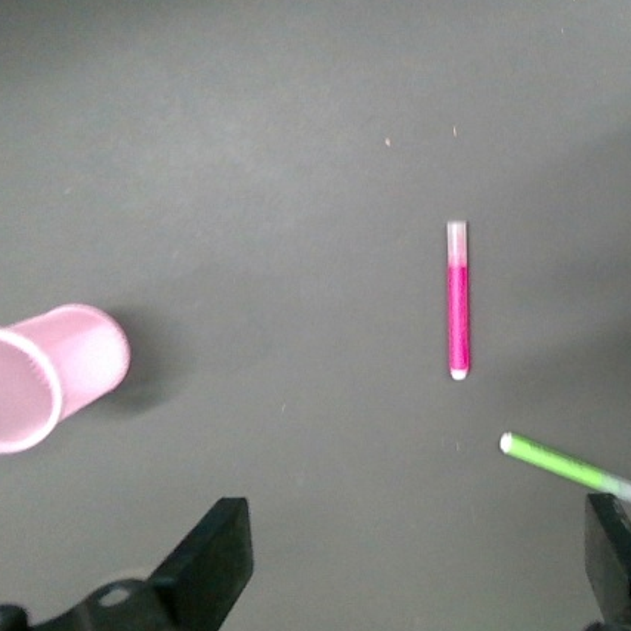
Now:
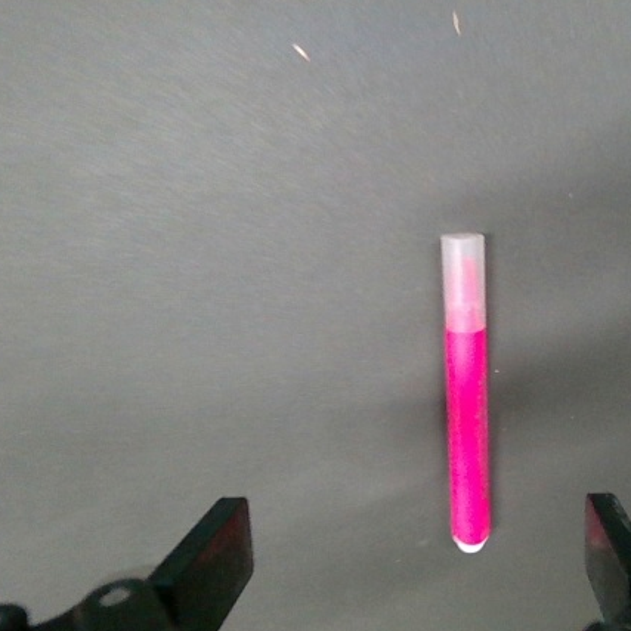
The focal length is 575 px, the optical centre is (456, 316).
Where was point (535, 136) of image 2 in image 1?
[490, 178]
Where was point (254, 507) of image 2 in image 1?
[353, 357]
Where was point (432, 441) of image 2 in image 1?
[442, 322]
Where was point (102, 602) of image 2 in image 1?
on the gripper
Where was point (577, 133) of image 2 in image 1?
[508, 177]
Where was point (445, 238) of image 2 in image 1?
[449, 222]
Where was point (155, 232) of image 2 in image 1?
[317, 219]
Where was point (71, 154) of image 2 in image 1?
[283, 183]
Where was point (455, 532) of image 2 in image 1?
[453, 368]
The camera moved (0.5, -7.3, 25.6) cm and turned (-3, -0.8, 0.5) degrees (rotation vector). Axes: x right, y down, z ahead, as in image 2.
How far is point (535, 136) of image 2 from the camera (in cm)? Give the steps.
In image 1: (490, 178)
Lens distortion: small
With the camera's turn undone = (490, 178) rotated by (3, 0.8, -0.5) degrees = (497, 145)
Parallax in x = 497 - 535 = -38 px
Pixels from centre = 497 - 456 = 41 px
Depth = (focal length * move right - pixels from centre * move ahead) / parallax = (575 * 0.5 - 41 * 25.6) / (-38) = (287.5 - 1049.6) / (-38) = -762.1 / (-38) = 20.1 cm
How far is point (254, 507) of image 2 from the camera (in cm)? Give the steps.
In image 1: (353, 357)
Lens distortion: small
With the camera's turn undone = (353, 357) rotated by (3, 0.8, -0.5) degrees = (362, 328)
Parallax in y = 328 - 507 = -179 px
Pixels from centre = 328 - 316 = 12 px
Depth = (focal length * move down - pixels from centre * move ahead) / parallax = (575 * (-7.3) - 12 * 25.6) / (-179) = (-4197.5 - 307.2) / (-179) = -4504.7 / (-179) = 25.2 cm
